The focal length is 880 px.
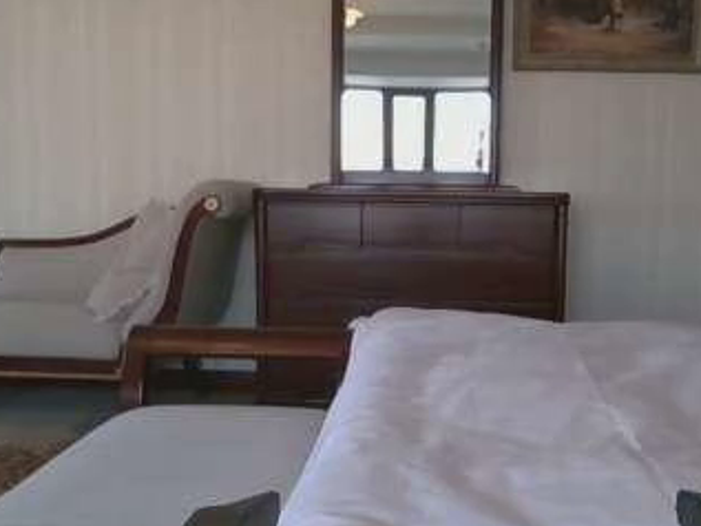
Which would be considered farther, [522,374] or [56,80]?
[56,80]

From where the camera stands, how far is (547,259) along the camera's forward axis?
3.179 meters

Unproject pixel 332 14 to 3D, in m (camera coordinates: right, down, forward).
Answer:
(-0.063, -1.007, 3.628)

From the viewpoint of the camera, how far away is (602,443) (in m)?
0.814

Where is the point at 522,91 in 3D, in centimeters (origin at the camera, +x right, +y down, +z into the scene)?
(72.1, -70.8, 361.6)

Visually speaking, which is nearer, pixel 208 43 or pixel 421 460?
pixel 421 460

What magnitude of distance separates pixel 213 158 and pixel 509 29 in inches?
52.94

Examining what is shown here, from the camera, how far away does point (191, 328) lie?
1834mm

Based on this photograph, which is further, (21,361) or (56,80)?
(56,80)

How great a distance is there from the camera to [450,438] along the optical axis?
2.875ft

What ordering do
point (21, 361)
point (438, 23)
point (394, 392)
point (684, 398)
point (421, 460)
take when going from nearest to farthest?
point (421, 460) → point (684, 398) → point (394, 392) → point (21, 361) → point (438, 23)

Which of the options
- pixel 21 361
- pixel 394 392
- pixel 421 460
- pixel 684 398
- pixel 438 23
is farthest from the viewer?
pixel 438 23

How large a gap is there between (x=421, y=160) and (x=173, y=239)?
3.706ft

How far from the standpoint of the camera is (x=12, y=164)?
3.874 metres

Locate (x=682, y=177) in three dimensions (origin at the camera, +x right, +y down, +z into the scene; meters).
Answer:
(1.392, -0.357, 3.566)

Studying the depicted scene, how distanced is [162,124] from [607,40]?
188.3cm

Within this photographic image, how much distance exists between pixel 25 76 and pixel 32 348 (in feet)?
4.372

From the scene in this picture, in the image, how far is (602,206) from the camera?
3.613 meters

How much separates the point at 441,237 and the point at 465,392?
2170 millimetres

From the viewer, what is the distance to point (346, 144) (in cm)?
367.5

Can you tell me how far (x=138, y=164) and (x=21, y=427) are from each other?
1.207m

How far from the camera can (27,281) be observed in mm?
3740

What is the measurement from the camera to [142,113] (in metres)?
3.797
